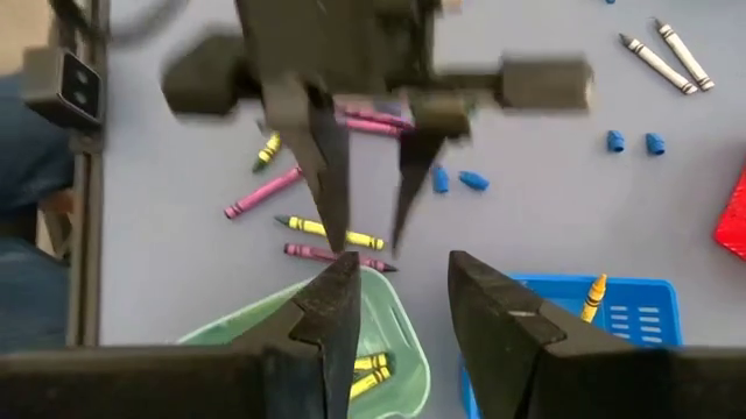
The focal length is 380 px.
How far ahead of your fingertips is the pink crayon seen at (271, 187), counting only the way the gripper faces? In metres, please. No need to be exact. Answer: about 0.20 m
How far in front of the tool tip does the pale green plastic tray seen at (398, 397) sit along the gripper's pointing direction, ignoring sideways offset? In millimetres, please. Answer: about 102 mm
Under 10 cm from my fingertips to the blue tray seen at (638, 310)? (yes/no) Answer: no
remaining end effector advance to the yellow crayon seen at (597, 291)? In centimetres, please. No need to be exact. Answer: about 13 cm
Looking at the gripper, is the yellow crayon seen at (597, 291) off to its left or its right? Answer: right
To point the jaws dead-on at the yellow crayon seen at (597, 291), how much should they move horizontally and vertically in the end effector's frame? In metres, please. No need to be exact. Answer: right 0.14 m; down 0.09 m
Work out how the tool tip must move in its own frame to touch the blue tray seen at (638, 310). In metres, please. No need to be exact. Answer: right 0.19 m; down 0.12 m; forward 0.15 m
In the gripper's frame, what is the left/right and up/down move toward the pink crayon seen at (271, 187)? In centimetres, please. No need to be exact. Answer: left 9 cm; down 4 cm
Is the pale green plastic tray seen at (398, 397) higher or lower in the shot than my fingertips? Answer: lower
